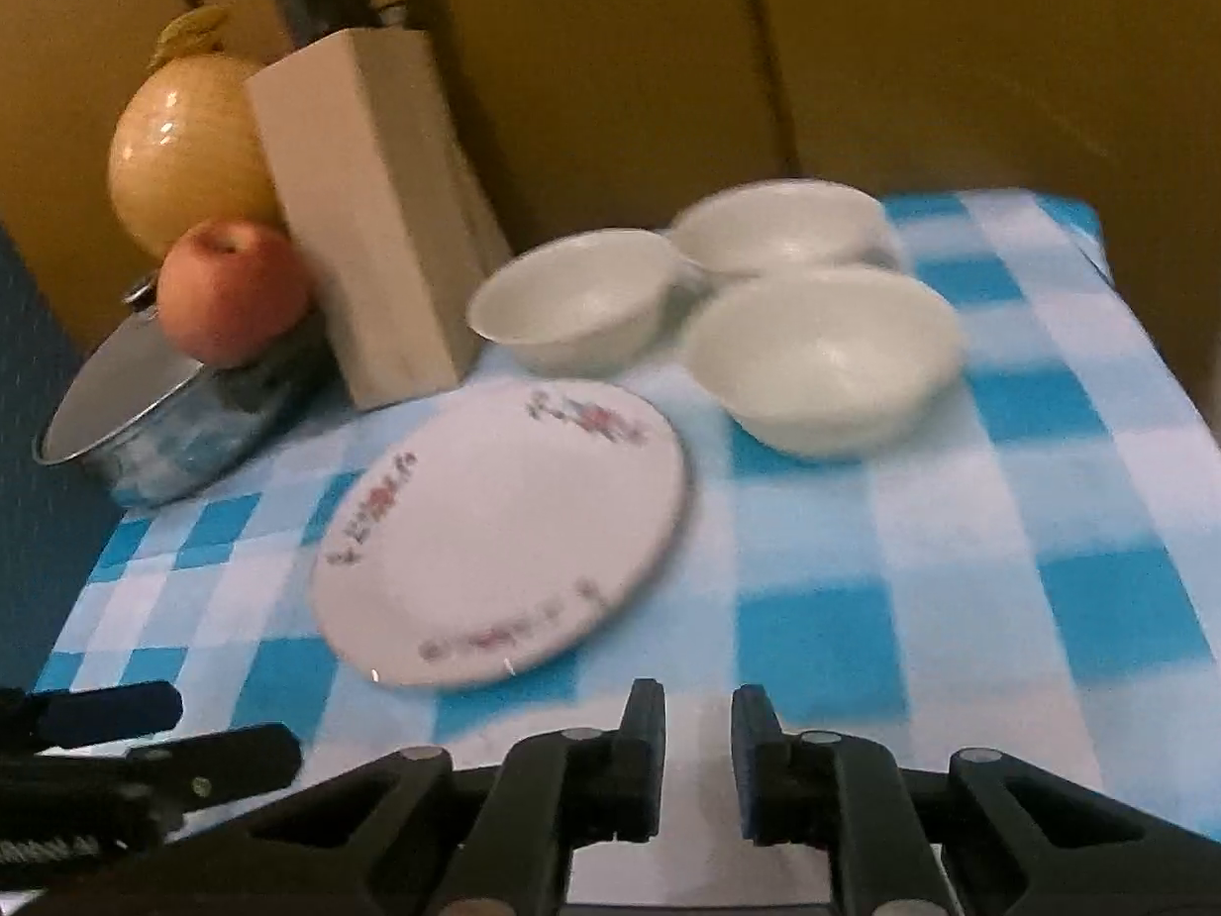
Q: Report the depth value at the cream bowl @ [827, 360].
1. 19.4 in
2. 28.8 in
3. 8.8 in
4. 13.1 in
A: 4
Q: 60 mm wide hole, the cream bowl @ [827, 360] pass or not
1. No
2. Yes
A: 1
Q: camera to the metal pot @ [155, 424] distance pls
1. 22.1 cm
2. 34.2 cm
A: 2
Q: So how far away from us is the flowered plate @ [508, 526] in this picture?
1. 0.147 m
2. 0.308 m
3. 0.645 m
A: 2
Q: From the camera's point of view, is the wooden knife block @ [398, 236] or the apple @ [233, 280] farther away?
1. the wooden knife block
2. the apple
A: 1
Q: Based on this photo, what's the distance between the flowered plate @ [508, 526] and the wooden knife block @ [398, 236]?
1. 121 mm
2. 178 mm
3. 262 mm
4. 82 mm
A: 2
